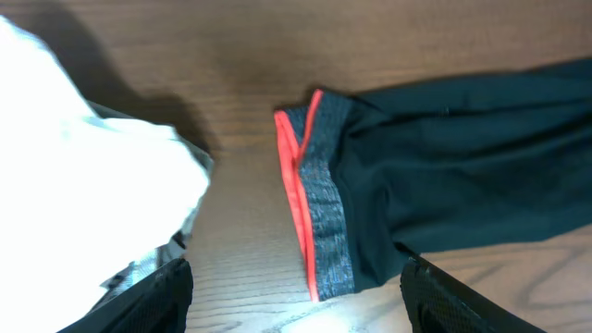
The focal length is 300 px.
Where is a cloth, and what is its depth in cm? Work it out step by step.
Pixel: (440, 165)
Endpoints: (432, 81), (451, 249)
Size in the image = √((451 − 432)² + (249 − 81)²) = 169 px
Actual size ≈ 20.2 cm
Depth = focal length × actual size ÷ size in the image = 300 × 20.2 ÷ 169 = 35.9 cm
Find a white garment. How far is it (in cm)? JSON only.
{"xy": [104, 178], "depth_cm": 22.2}
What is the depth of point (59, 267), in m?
0.228
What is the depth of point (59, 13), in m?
0.343
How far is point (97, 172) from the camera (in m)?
0.221
